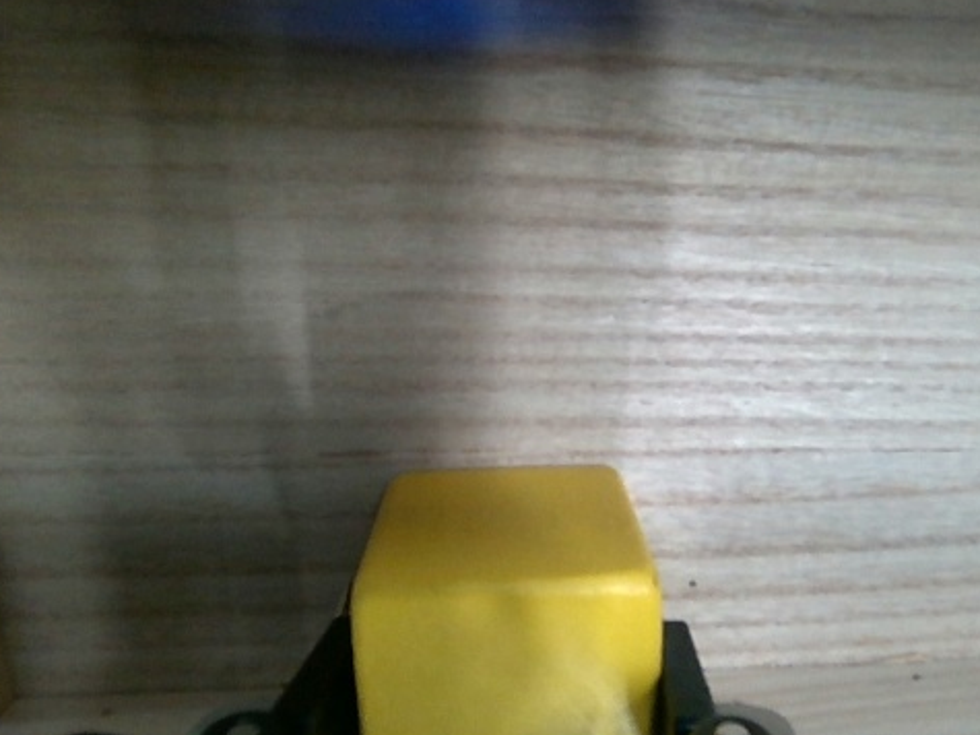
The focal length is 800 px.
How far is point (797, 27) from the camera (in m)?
0.15
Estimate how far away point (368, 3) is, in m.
0.15
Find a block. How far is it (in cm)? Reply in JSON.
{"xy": [502, 647], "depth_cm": 12.8}
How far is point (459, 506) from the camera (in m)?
0.15
